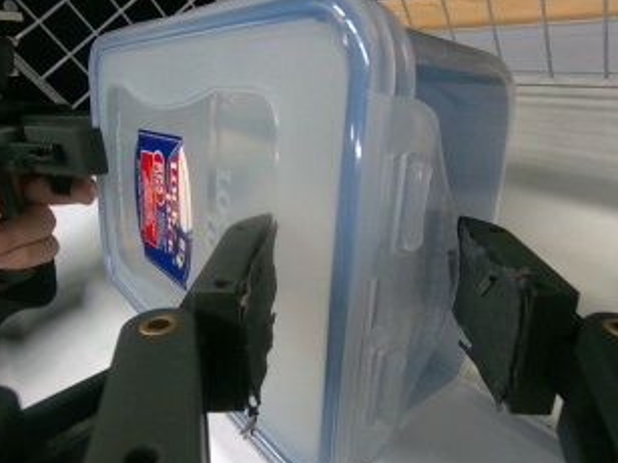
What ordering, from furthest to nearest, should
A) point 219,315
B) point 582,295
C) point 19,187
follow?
point 19,187, point 582,295, point 219,315

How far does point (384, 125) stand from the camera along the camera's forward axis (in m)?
0.073

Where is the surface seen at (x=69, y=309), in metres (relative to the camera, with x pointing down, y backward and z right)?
(0.060, -0.336, -0.183)

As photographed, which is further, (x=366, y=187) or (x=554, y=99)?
(x=554, y=99)

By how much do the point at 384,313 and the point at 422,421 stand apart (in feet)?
0.307

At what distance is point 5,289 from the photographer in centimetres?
34.1

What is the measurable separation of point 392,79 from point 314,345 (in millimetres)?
53

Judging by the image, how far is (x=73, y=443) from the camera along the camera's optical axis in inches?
2.43

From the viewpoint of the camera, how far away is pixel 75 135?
0.726ft

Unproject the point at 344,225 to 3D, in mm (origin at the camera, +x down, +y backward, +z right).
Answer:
(-1, -79, 6)

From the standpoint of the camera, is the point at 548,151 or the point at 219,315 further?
the point at 548,151

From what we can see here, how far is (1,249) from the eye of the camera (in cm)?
28.3

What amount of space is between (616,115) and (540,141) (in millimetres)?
32

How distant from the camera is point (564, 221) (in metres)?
0.167

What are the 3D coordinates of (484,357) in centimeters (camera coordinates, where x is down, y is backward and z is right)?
(2.4, -8.3, 3.4)

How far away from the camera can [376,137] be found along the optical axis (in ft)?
0.241

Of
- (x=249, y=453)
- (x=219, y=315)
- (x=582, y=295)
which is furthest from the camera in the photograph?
(x=249, y=453)

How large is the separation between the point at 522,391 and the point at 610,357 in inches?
0.72

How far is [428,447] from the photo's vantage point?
152mm

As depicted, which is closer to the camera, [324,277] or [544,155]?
[324,277]

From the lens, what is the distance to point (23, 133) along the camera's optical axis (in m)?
0.227

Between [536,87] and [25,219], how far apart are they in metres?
0.318

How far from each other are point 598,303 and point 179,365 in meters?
0.142
